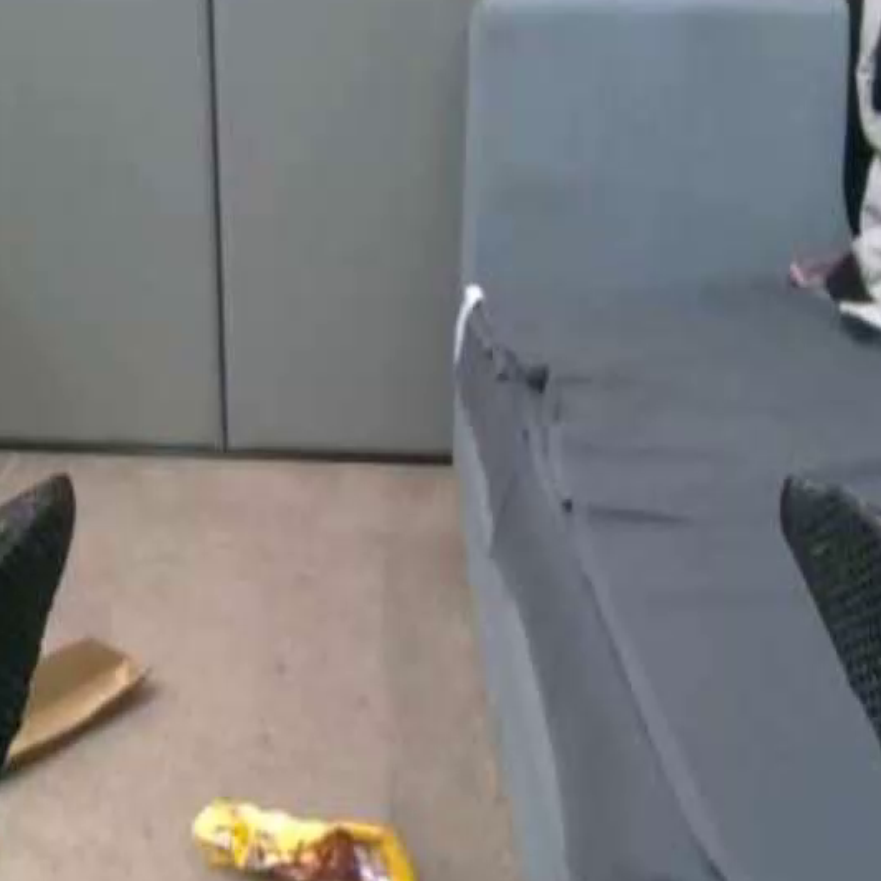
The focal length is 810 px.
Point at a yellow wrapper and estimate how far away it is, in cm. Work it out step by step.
Position in the image: (304, 857)
Endpoints: (192, 830), (415, 878)
Size in the image = √((415 - 192)² + (878 - 830)²) = 228 px
Physical size ≈ 20.3 cm
Distance = focal length × physical size / size in the image = 810 × 20.3 / 228 = 72.1 cm
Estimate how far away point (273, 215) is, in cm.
136.7
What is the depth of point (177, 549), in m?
1.185
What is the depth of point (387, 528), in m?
1.272
